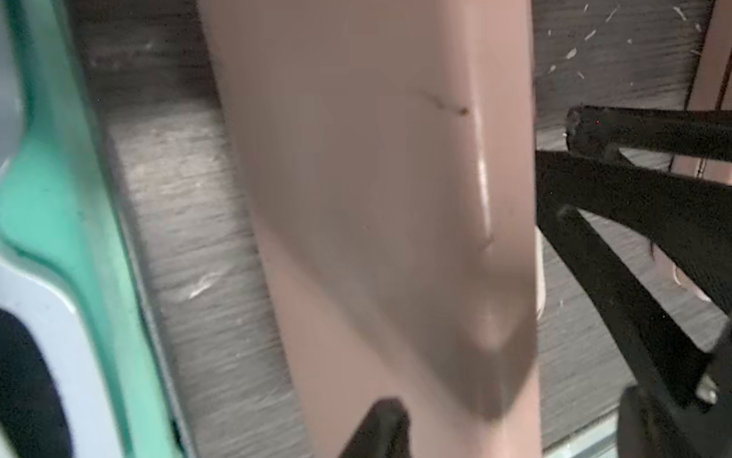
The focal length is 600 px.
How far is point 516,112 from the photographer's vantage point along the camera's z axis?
7.8 cm

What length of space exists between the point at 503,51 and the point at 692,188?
0.212 feet

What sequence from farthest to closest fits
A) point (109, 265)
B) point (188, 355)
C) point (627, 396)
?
1. point (188, 355)
2. point (109, 265)
3. point (627, 396)

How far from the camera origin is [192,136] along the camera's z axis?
144 millimetres

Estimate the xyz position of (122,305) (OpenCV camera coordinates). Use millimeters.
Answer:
(-47, 13, 142)

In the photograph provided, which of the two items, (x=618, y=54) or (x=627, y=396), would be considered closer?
(x=627, y=396)

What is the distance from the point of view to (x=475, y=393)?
0.327ft

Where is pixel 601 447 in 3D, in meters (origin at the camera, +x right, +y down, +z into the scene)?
(0.110, 0.093, 0.281)

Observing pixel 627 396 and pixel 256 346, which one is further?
pixel 256 346

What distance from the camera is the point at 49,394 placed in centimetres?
15.1

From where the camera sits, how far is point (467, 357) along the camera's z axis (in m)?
0.097

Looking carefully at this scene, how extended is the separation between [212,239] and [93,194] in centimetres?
3.3

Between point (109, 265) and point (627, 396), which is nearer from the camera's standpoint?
point (627, 396)

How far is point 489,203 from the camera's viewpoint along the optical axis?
0.267 ft

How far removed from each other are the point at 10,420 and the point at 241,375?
0.049 metres

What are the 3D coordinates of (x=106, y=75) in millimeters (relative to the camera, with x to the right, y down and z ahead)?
(-51, -30, 131)

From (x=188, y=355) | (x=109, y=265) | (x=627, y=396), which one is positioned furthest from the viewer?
(x=188, y=355)

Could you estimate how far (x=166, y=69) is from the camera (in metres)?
0.135

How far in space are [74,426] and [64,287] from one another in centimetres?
3.0

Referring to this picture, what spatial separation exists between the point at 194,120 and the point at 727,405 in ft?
0.410

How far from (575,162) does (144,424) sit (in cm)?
11.3

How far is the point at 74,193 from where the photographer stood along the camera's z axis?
0.441 ft

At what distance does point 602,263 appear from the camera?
5.33 inches
